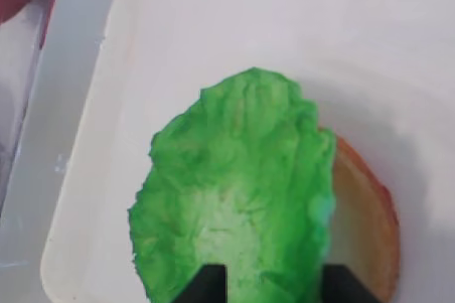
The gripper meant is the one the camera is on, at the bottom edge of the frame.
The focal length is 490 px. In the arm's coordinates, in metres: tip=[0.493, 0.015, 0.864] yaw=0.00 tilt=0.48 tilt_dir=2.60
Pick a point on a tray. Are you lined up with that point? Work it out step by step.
Tray: at (454, 74)
Where the gripper would land: (274, 295)
Error right in the image ≈ 0.034 m
Error up in the image ≈ 0.060 m
Image right, in the arm's axes = (cos(yaw), sin(yaw)) = (cos(0.00), sin(0.00)) = (1.000, 0.000)
Image up, in the arm's axes = (-sin(yaw), cos(yaw)) = (0.000, 1.000)
Move = error right × image right + error up × image up = 0.034 × (1.000, 0.000) + 0.060 × (0.000, 1.000) = (0.034, 0.060) m
Target = tip + move = (0.493, 0.015) + (0.034, 0.060) = (0.527, 0.075) m
Distance to move = √(0.034² + 0.060²) = 0.069 m
Lined up (within 0.02 m)? 0.069 ≥ 0.02, so no
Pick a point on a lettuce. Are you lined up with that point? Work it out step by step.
Lettuce: at (237, 193)
Where the gripper would land: (274, 295)
Error right in the image ≈ -0.015 m
Error up in the image ≈ 0.024 m
Image right, in the arm's axes = (cos(yaw), sin(yaw)) = (cos(0.00), sin(0.00)) = (1.000, 0.000)
Image up, in the arm's axes = (-sin(yaw), cos(yaw)) = (0.000, 1.000)
Move = error right × image right + error up × image up = -0.015 × (1.000, 0.000) + 0.024 × (0.000, 1.000) = (-0.015, 0.024) m
Target = tip + move = (0.493, 0.015) + (-0.015, 0.024) = (0.478, 0.039) m
Distance to move = √((-0.015)² + 0.024²) = 0.028 m
Lined up (within 0.02 m)? 0.028 ≥ 0.02, so no
